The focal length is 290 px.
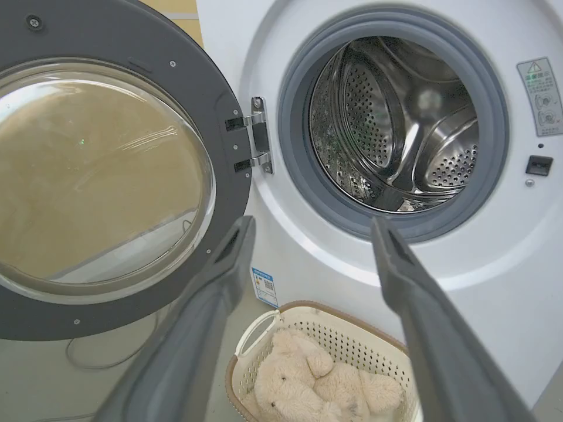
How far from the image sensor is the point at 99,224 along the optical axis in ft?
1.278

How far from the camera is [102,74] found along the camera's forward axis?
1.170 ft

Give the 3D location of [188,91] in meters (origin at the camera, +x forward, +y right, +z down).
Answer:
(0.423, -0.133, -0.172)

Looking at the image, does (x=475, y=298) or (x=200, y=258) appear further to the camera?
(x=200, y=258)

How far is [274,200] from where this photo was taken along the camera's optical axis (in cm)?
59.4

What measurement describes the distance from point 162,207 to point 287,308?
326mm

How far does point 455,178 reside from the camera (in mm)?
689

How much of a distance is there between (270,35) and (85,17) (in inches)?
9.36

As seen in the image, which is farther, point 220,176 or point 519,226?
point 220,176

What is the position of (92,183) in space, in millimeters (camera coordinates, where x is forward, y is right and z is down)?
(374, -235, -35)

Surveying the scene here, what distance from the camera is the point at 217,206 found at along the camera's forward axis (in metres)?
0.506

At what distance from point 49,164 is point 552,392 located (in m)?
0.916

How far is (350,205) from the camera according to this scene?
0.552 meters

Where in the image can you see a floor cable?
(101, 367)

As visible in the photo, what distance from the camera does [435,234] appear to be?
410mm

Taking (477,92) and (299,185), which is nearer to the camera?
(477,92)

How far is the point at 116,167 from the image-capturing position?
383 millimetres

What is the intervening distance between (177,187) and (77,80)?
0.167 meters
